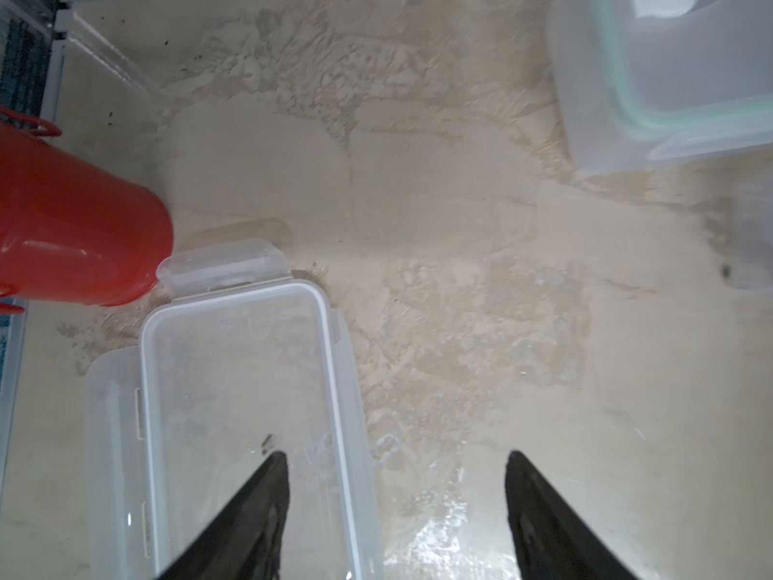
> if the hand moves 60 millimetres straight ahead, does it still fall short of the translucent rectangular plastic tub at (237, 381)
Yes.
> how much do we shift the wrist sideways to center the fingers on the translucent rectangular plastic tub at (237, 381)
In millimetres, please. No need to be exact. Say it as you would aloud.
Left by one hundred twelve millimetres.
